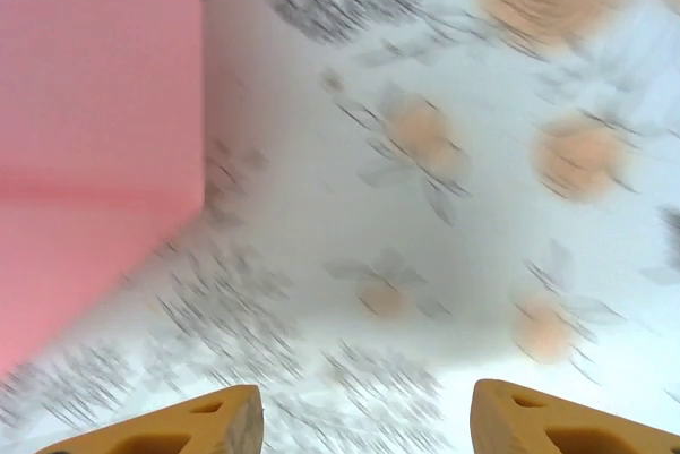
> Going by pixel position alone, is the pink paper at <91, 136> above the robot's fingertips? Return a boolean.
True.
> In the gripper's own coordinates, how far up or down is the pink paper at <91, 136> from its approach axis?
4.7 cm up.
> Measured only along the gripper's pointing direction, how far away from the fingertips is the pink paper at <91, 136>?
About 4.1 cm.
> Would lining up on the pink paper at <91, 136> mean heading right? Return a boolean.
False
